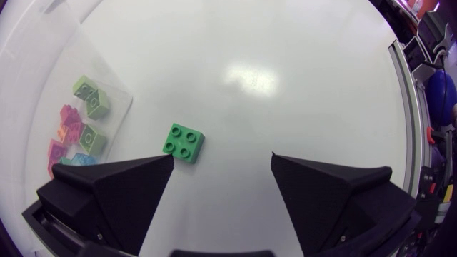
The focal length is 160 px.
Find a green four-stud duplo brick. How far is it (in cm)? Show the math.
Pixel: (184, 143)
Endpoints: (177, 158), (189, 129)
Apparent span = sqrt((189 - 177)^2 + (158 - 129)^2) = 31 px
Physical span ≈ 3.0 cm
Depth = focal length * physical span / apparent span = 160 * 3.0 / 31 = 15.5 cm
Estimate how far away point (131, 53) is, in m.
0.222
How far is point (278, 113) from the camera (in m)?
0.172
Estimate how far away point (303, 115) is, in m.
0.169
